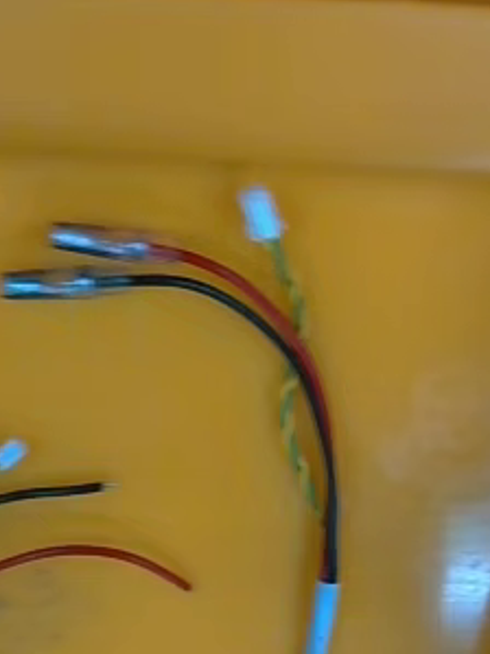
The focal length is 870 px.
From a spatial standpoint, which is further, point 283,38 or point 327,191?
point 327,191

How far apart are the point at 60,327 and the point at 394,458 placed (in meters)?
0.07

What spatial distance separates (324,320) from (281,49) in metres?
0.09

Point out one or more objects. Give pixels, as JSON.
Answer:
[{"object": "looped cable", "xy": [324, 624]}]

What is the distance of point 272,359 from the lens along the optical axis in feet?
0.53

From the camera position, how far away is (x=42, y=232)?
0.15m

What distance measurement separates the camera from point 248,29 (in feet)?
0.26

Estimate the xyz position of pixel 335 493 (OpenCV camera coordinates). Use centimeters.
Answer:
(1.8, 3.3, 17.3)

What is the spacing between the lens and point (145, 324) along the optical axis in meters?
0.16

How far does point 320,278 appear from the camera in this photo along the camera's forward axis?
0.16 metres

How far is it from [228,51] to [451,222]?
8.4cm

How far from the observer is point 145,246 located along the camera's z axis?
0.15 meters

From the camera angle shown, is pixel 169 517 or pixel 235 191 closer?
pixel 235 191

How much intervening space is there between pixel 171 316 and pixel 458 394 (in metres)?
0.06

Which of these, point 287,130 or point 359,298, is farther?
point 359,298

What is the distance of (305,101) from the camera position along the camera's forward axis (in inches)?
3.18

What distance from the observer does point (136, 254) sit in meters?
0.15

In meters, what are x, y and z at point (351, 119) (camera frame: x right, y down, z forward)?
(0.010, -0.019, 0.082)
